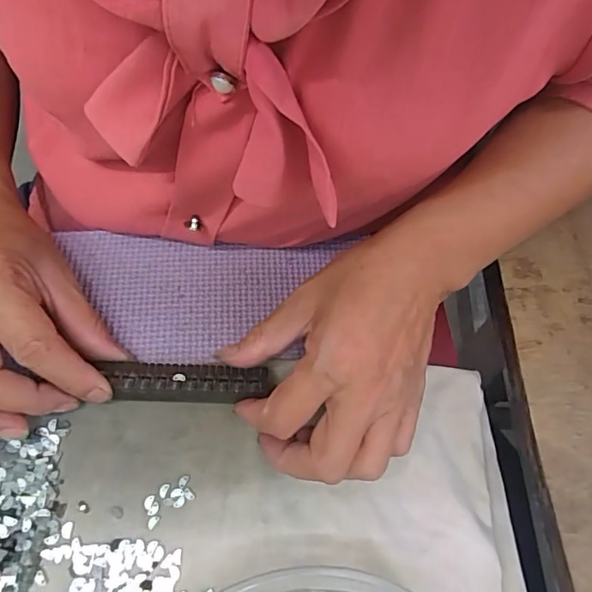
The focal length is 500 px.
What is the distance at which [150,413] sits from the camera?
0.865 feet

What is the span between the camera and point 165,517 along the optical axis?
243mm

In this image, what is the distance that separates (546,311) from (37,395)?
269 millimetres

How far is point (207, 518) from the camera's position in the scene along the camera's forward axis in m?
0.244

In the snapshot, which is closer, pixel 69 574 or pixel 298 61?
pixel 298 61

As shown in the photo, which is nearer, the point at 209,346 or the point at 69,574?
the point at 69,574

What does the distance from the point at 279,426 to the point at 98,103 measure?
16.2cm

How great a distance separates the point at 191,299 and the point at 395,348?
12.7 centimetres

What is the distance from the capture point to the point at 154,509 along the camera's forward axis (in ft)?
0.801

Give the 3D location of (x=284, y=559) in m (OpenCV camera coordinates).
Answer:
(-0.005, 0.123, 0.235)

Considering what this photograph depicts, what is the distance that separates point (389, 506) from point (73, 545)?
0.150m

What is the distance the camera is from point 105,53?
21.2 cm

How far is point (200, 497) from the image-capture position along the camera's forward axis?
0.248 m

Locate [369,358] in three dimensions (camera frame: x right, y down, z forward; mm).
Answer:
(33, 28, 226)

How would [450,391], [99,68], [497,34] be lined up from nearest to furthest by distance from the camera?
1. [497,34]
2. [99,68]
3. [450,391]

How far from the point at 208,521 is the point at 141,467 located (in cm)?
4.3

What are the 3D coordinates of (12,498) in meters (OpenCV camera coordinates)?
(-0.134, 0.096, 0.237)

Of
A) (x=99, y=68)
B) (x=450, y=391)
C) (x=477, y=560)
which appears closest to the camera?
(x=99, y=68)

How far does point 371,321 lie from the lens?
0.229 metres

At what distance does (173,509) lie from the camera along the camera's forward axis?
0.245 meters

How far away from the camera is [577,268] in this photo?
297mm

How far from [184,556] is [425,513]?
0.388 ft
